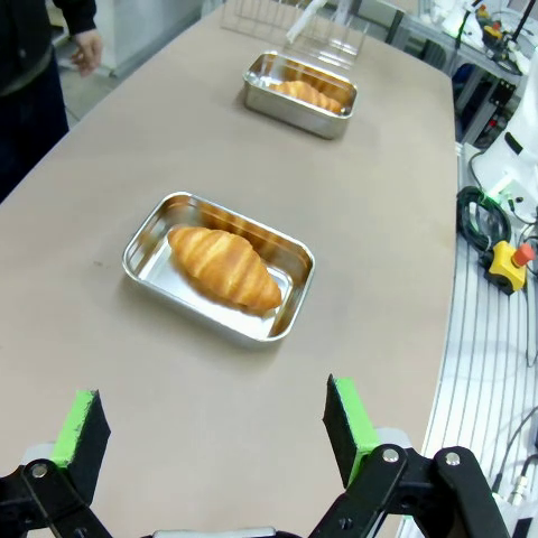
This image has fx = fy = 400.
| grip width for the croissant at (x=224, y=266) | 7.2 centimetres |
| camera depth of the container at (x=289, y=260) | 47.1 centimetres |
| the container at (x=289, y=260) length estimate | 20.0 centimetres |
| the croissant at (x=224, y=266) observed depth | 43.5 centimetres |
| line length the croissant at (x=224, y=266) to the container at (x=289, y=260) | 8.7 centimetres |
